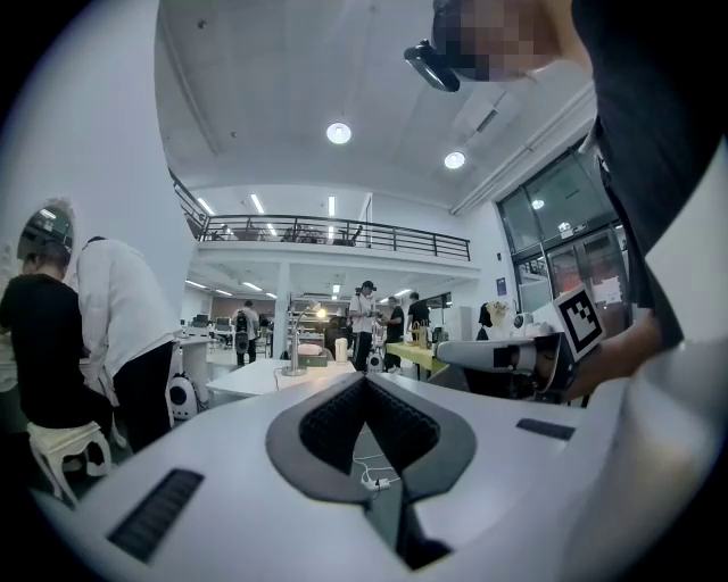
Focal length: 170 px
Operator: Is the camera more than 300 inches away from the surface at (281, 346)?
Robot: no
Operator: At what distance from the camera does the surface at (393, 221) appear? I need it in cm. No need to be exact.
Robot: roughly 472 centimeters
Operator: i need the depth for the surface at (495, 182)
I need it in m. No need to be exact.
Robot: roughly 3.57 meters
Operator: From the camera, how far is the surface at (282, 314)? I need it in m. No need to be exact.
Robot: roughly 3.40 meters
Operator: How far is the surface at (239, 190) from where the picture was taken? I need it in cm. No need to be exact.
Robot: roughly 489 centimeters
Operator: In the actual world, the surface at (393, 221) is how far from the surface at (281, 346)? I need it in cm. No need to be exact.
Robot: roughly 430 centimeters
